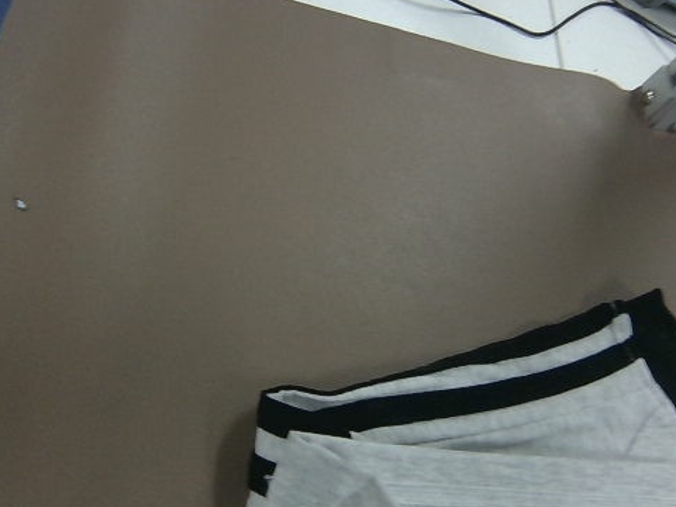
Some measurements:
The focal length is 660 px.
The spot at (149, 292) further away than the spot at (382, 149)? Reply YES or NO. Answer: NO
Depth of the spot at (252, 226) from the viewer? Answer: 0.293 meters
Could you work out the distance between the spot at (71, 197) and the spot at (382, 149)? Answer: 0.153 meters
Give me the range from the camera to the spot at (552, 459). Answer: 0.285 meters
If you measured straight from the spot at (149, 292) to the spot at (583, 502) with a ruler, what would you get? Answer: 0.201 meters
